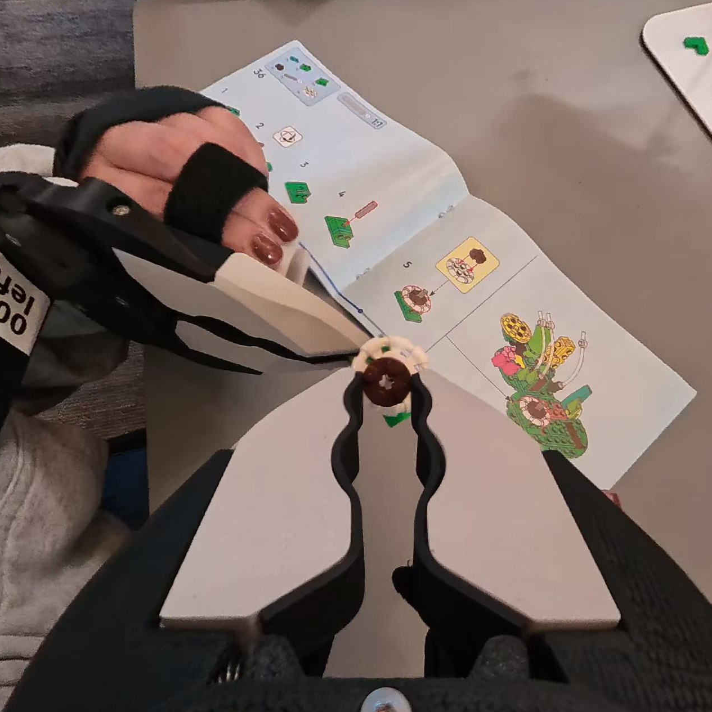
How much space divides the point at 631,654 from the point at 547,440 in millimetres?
213

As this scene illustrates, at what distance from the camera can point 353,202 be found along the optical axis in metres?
0.31

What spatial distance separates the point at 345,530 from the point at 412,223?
26.6 cm

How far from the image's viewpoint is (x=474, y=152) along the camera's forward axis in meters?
0.34

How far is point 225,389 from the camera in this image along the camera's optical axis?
0.886 feet

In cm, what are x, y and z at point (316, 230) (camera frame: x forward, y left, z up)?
(30.1, 2.4, 7.8)

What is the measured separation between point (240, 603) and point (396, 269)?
25.4cm

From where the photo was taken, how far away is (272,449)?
0.10 meters

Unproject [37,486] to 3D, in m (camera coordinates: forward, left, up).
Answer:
(0.208, 0.141, -0.059)

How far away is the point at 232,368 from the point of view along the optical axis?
0.22m

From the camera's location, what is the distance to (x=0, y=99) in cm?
137.1

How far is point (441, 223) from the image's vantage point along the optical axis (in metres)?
0.31

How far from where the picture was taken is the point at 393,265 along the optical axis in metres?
0.30

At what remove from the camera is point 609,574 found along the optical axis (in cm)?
6.3

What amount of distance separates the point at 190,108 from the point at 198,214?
7.3 centimetres

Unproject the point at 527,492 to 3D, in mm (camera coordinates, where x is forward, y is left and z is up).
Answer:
(80, -32, -26)
